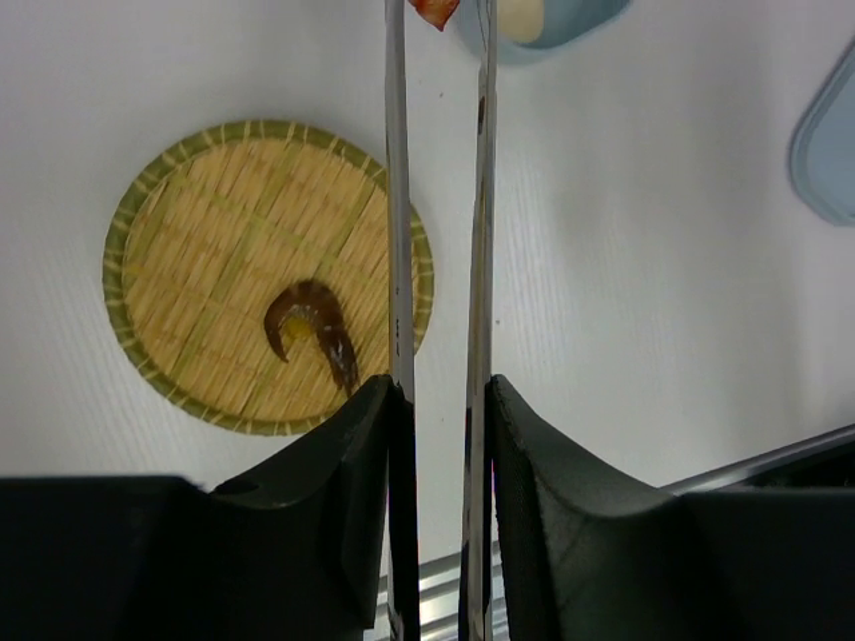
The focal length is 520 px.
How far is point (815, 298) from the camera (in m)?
0.396
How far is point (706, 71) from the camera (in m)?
0.336
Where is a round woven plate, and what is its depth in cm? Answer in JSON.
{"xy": [128, 266], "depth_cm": 27.6}
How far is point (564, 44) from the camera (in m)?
0.280
